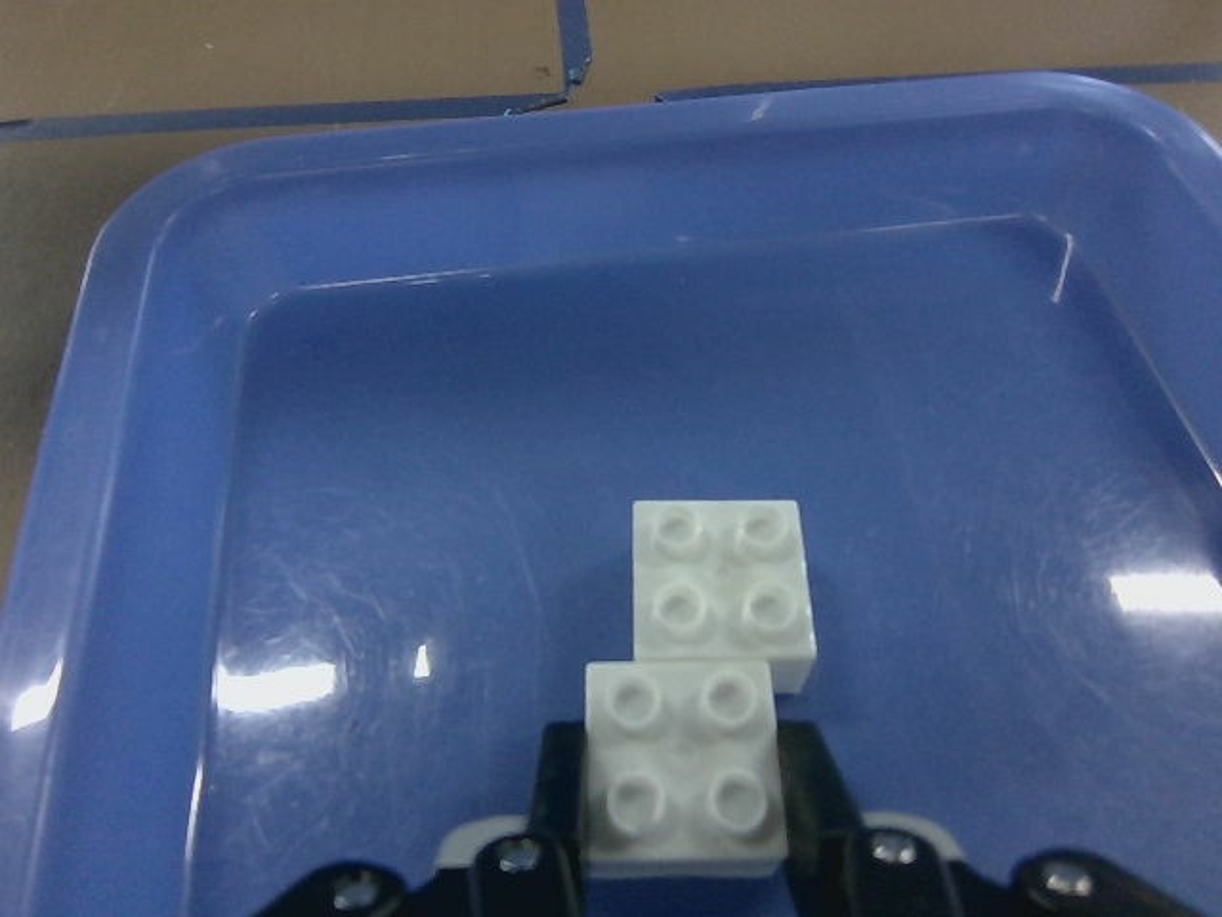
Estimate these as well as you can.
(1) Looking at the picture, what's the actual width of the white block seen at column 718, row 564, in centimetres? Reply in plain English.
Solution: The white block seen at column 718, row 564: about 3.2 cm.
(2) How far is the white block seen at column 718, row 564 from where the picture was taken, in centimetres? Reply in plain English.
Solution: Somewhere near 16.5 cm.
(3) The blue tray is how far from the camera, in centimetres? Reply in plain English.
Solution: 21.5 cm.
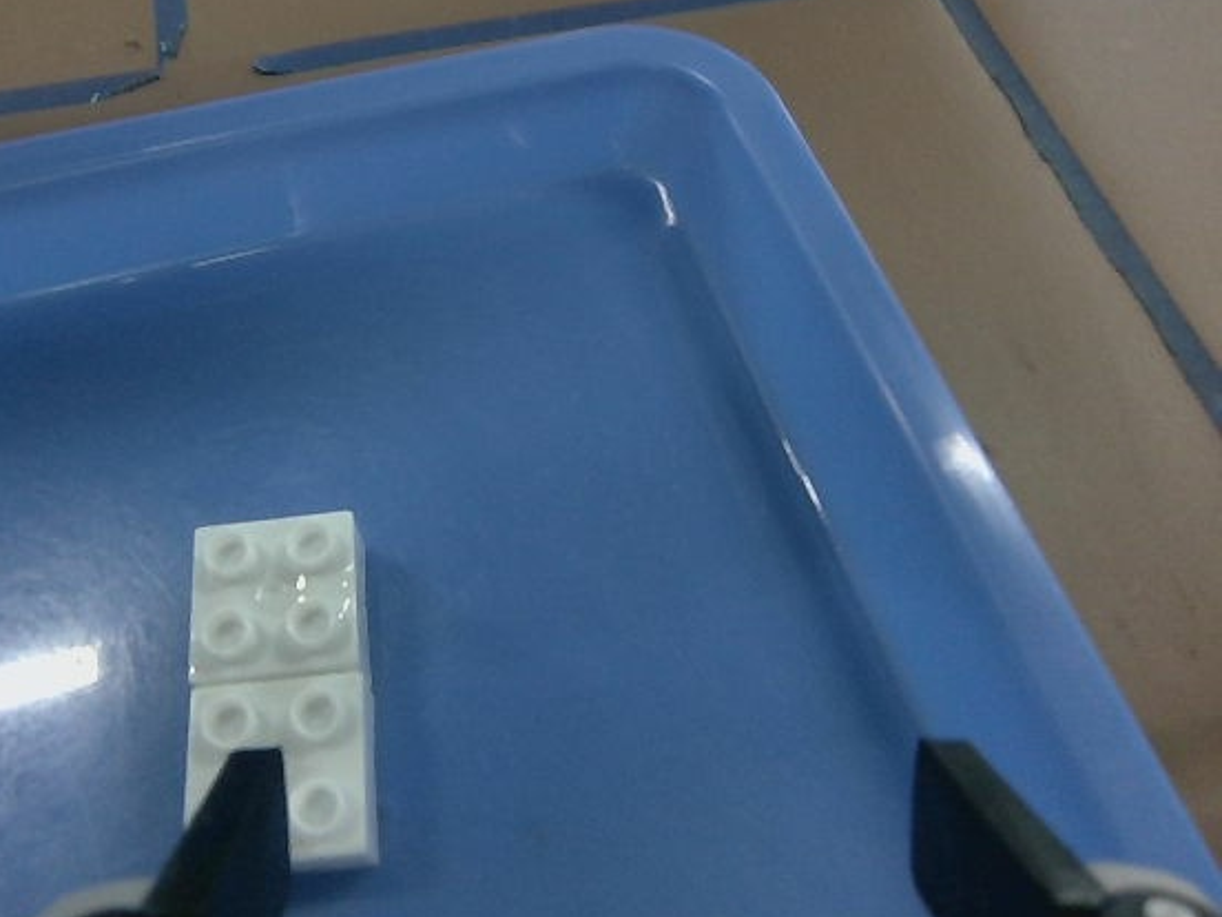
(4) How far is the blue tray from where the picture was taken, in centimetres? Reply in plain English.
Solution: Somewhere near 26.2 cm.
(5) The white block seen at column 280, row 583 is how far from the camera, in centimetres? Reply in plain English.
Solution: 20.4 cm.
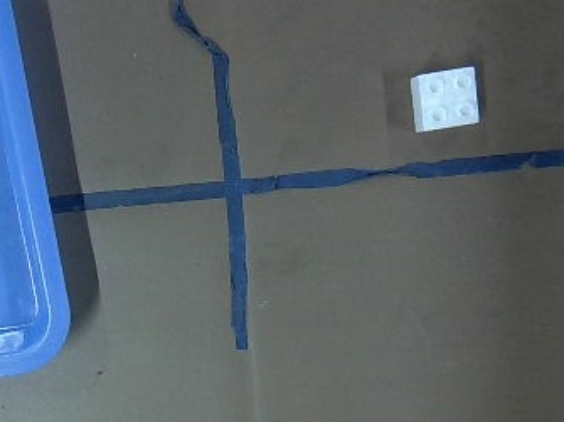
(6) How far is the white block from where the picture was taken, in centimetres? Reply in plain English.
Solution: Somewhere near 44.4 cm.
